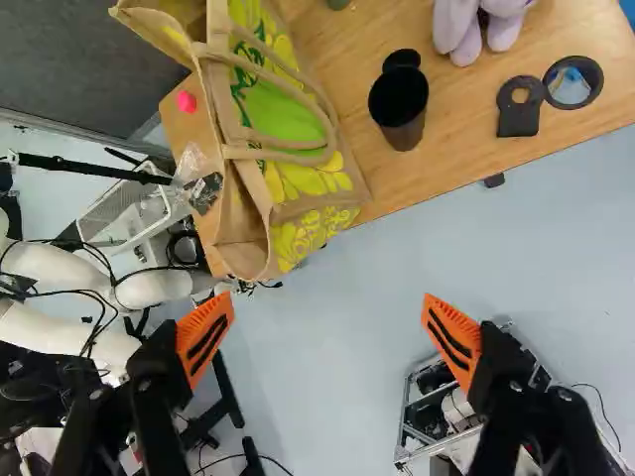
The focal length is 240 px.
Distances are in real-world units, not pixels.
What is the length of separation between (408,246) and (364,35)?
2.646ft

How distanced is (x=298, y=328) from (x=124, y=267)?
0.891 metres

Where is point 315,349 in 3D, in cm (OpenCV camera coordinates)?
(-6.2, 57.9, 134.6)

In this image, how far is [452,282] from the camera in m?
1.048

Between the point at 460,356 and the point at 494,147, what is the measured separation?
0.496 metres

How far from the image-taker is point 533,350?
0.957 meters

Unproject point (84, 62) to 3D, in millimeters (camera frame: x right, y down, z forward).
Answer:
(-596, -458, 558)

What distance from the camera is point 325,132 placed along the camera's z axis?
1.588 ft

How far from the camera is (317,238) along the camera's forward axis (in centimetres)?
44.0

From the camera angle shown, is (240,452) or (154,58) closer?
(154,58)

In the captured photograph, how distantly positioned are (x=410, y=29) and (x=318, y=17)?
0.708 feet

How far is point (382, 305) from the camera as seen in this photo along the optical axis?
1.176 metres

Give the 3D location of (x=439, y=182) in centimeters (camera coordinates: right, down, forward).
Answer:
(23.3, -13.3, 48.7)

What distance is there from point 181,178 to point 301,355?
1107mm

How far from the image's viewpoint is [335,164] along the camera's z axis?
1.652 ft

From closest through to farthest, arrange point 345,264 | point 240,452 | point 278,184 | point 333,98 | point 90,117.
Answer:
point 278,184
point 333,98
point 90,117
point 345,264
point 240,452

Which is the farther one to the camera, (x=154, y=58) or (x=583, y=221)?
(x=583, y=221)

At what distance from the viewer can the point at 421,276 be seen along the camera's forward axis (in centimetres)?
109.5

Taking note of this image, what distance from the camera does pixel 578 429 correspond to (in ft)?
0.208

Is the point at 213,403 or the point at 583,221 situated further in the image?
the point at 213,403

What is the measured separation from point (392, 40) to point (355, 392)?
1.446 meters

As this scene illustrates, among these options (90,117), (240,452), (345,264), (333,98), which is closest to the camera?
(333,98)

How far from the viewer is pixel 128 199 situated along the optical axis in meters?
0.939
